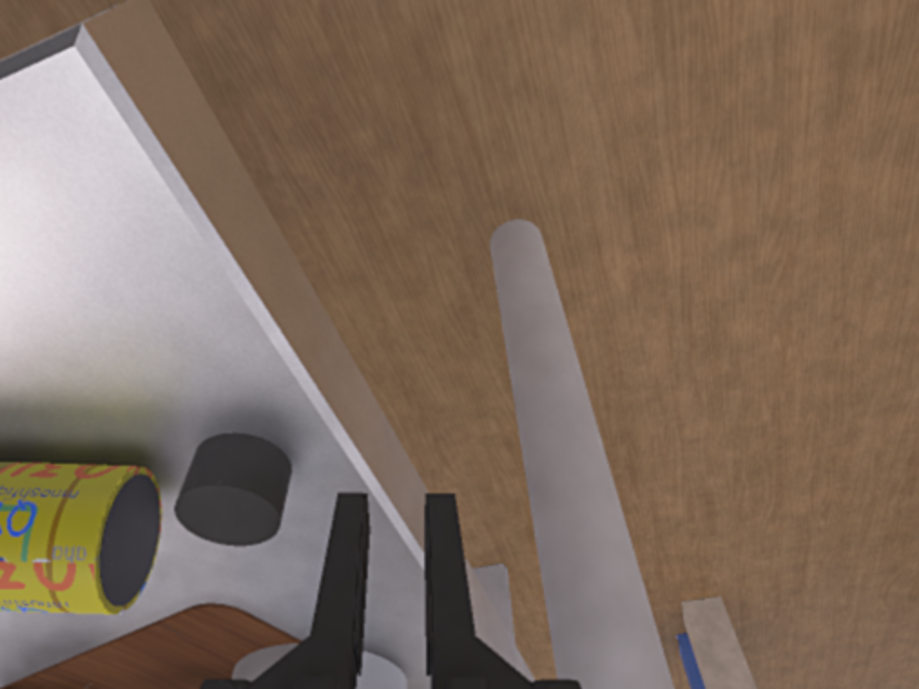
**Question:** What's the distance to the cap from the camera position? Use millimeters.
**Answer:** Approximately 128 mm.

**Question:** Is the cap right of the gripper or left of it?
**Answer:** I'm going with left.

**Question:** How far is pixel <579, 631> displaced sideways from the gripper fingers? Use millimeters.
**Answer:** 140 mm right, approximately.

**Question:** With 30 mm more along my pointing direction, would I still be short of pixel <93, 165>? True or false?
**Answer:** False.

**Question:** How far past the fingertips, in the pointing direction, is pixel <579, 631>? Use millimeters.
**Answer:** I'd say 141 mm.

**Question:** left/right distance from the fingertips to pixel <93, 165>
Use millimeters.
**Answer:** It comes to 49 mm left.

